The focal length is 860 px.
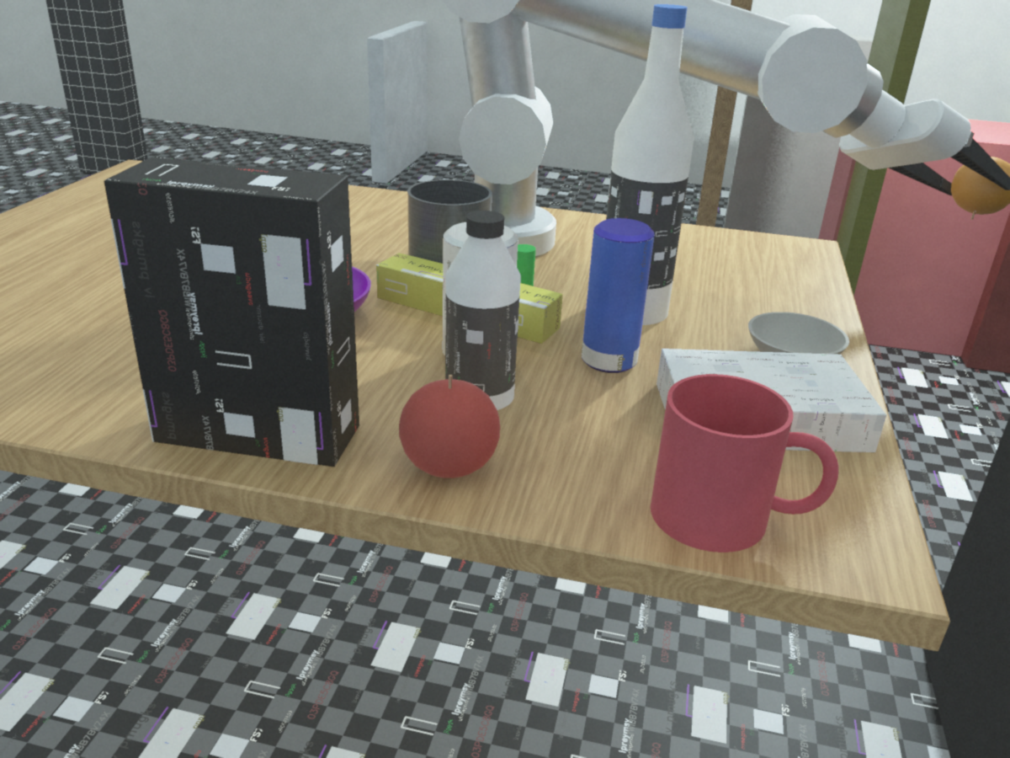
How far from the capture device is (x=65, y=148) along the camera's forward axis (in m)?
3.78

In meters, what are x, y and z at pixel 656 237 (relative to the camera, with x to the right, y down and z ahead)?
(0.149, -0.139, 0.850)

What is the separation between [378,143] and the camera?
11.334 ft

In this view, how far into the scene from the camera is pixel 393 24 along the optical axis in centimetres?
376.1

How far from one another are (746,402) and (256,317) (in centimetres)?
34.9

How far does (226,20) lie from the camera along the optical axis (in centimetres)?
396.1

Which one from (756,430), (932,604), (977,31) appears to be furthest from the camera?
(977,31)

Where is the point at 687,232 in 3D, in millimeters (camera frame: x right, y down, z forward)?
(243, -194, 1152)

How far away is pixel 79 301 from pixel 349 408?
1.301 ft

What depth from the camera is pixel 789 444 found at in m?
0.57

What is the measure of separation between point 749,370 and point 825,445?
7.07 inches

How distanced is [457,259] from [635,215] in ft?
0.76

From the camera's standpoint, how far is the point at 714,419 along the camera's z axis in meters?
0.63

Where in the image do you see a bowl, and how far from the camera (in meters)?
(796, 333), 0.869 meters

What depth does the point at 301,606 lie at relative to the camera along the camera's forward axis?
1448 millimetres

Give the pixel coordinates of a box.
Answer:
(240, 306)

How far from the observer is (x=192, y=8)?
3.98m

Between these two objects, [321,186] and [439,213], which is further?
[439,213]

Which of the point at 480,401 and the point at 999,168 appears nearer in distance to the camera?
the point at 480,401
